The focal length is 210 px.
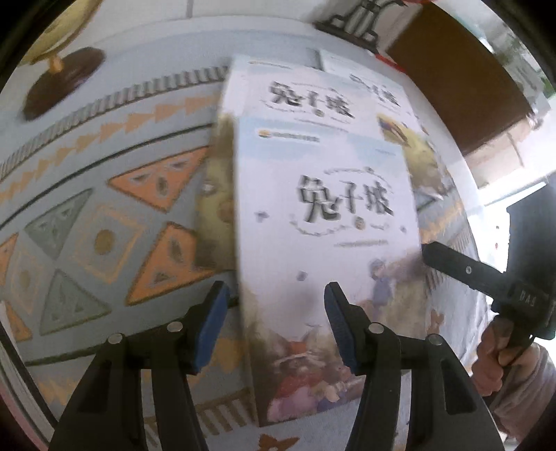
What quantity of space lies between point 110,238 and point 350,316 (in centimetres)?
14.7

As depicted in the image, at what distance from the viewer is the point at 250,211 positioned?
13.7 centimetres

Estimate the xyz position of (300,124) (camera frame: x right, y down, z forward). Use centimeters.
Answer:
(2.1, -9.0, 16.4)

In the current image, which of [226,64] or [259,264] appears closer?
[259,264]

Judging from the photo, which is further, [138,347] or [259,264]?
[259,264]

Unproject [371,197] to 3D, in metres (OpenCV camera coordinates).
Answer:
(0.082, -0.028, 0.168)

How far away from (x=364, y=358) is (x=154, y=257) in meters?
0.124

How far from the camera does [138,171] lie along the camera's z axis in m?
0.125

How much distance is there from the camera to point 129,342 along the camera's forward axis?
0.209 feet

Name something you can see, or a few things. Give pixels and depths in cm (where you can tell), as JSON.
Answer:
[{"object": "black stand", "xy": [354, 20]}, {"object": "patterned rug", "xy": [104, 207], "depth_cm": 11.2}]

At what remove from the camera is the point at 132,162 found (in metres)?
0.125

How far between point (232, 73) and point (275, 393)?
27.8 centimetres

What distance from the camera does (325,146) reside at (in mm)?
165

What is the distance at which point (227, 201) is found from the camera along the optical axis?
0.452ft

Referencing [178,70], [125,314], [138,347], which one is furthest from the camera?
[178,70]

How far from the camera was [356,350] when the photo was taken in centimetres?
6.7

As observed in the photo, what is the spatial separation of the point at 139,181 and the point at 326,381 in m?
0.197

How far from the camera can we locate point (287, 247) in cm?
14.0
